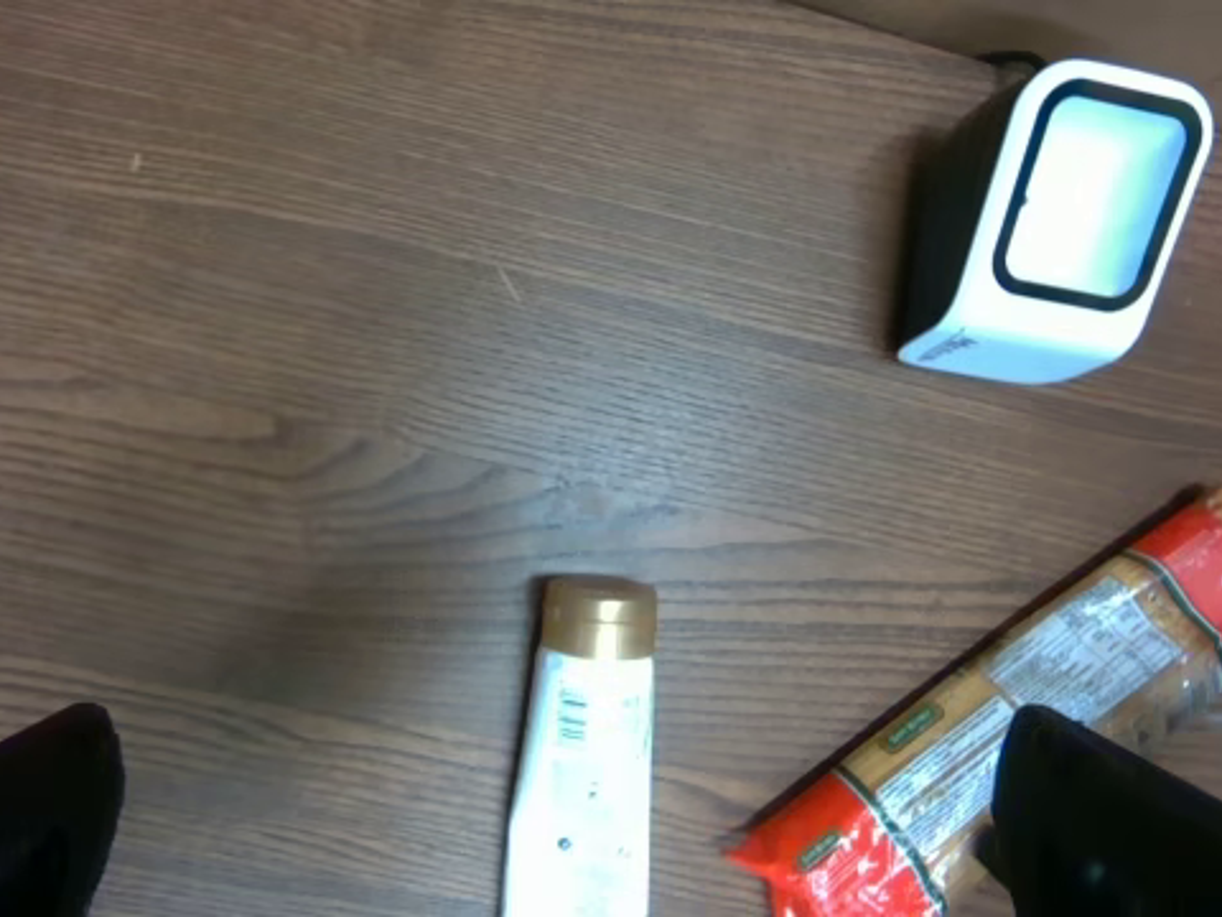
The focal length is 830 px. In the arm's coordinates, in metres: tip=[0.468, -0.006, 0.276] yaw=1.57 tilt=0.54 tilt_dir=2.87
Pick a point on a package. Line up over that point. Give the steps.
Package: pixel (1179, 620)
Spot straight below the gripper: (446, 574)
Error right in the image ≈ 0.351 m
Error up in the image ≈ -0.022 m
Image right, in the arm's axes = (cos(yaw), sin(yaw)) = (cos(1.57), sin(1.57)) = (0.001, 1.000)
Image up, in the arm's axes = (-sin(yaw), cos(yaw)) = (-1.000, 0.001)
Move = error right × image right + error up × image up = 0.351 × (0.001, 1.000) + (-0.022) × (-1.000, 0.001) = (0.022, 0.351) m
Goal = tip + move = (0.468, -0.006) + (0.022, 0.351) = (0.490, 0.345) m
Length of the move = √(0.022² + 0.351²) = 0.352 m
Already lined up (within 0.02 m)? 0.352 ≥ 0.02, so no
